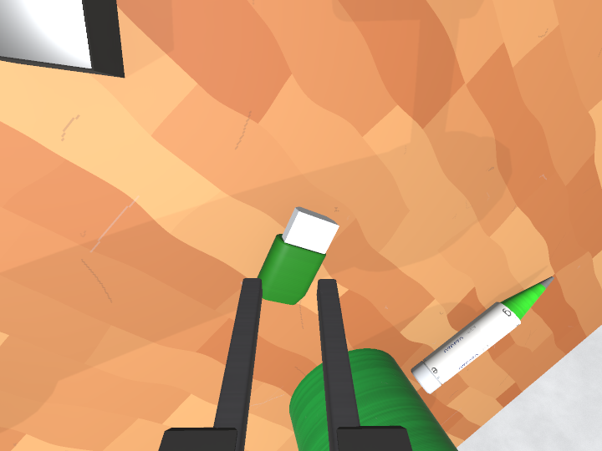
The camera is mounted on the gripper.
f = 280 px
Input: For the plug seen at (296, 256) and the cube seen at (63, 35), how much farther from the camera is the first? No need to be exact.
Output: 6 centimeters
Input: camera to the spot at (201, 75) distance pls
No need to be exact.
Output: 10 centimeters
Input: I wonder if the marker seen at (476, 337) is further away from the camera than the spot at (458, 28).
Output: yes
Input: For the spot at (455, 355) and the spot at (150, 25), which is farther from the camera?
Output: the spot at (455, 355)
